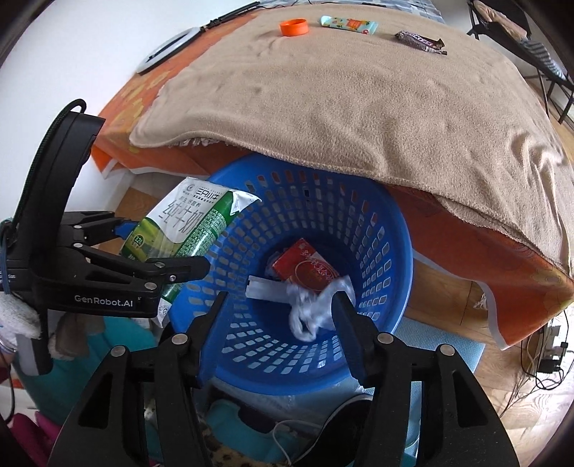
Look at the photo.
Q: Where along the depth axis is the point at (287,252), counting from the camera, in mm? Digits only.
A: 377
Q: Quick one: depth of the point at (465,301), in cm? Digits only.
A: 32.3
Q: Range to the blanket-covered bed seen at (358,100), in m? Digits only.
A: 0.159
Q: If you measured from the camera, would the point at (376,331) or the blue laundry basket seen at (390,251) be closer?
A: point at (376,331)
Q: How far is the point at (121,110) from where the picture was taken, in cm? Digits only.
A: 35.3
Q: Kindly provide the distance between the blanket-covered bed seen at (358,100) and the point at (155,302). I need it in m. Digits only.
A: 0.214
